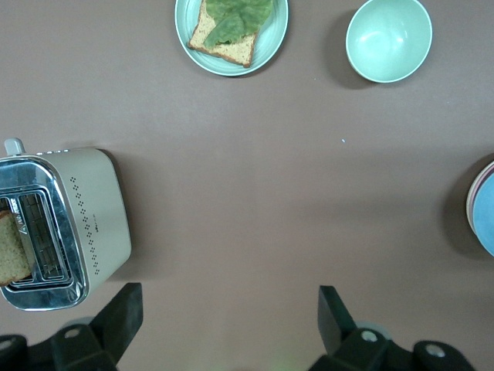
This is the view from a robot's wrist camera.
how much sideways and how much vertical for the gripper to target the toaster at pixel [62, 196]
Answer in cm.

26.8cm to the left and 2.6cm up, then it's aligned.

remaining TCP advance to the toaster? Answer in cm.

28.0cm more.

